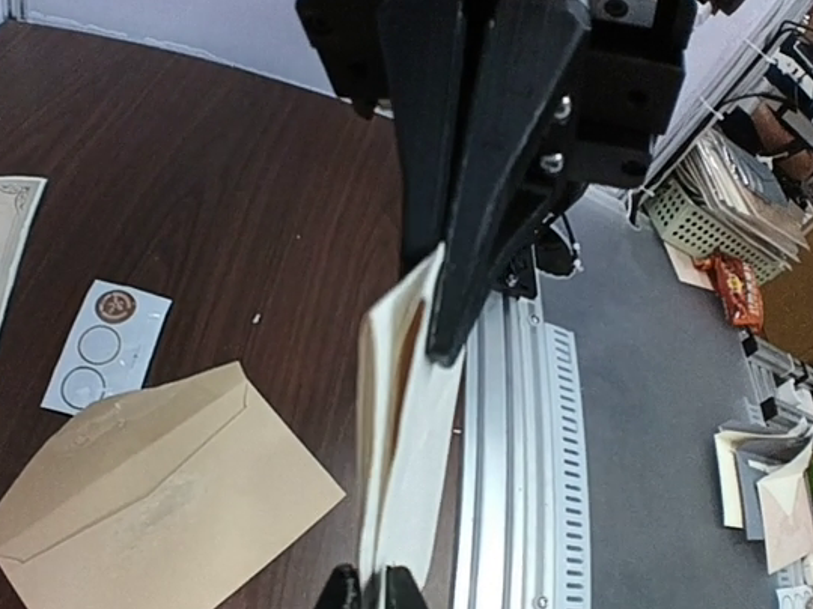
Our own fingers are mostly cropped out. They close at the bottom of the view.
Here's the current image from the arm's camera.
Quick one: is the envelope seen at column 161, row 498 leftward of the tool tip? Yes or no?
Yes
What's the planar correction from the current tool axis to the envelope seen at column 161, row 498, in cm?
Move 13.5 centimeters left and 13.7 centimeters down.
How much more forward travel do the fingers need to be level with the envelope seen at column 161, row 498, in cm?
Roughly 15.9 centimeters ahead of the tips.
